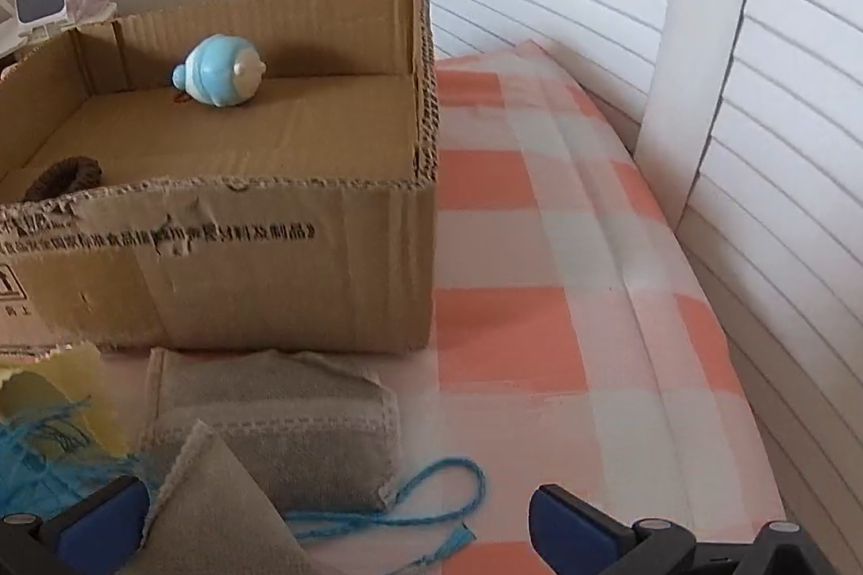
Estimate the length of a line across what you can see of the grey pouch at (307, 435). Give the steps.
Actual span: about 8.7 cm
Edge pixels: (146, 421), (399, 443)
Apparent span = sqrt((399 - 146)^2 + (443 - 421)^2) = 254 px
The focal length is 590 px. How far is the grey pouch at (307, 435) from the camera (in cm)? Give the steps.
Depth = focal length * actual span / apparent span = 590 * 8.7 / 254 = 20.2 cm
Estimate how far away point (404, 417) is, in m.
0.20
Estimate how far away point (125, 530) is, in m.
0.12
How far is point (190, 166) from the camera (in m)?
0.29
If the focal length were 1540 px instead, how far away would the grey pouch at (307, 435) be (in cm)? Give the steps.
Depth = focal length * actual span / apparent span = 1540 * 8.7 / 254 = 52.7 cm
